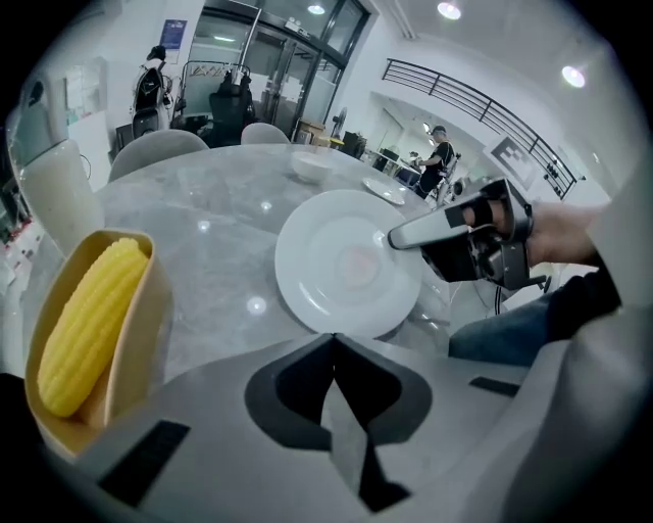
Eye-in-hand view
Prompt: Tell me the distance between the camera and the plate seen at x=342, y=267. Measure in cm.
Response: 14.9

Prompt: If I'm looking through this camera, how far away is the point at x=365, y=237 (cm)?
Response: 15.9

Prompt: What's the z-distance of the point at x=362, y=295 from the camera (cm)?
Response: 14.6

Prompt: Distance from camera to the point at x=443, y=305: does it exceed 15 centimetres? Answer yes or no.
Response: Yes

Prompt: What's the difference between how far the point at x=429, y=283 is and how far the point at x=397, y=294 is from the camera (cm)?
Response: 8.9

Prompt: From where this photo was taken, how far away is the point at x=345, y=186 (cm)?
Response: 39.4

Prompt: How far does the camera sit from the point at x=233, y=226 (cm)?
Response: 17.6

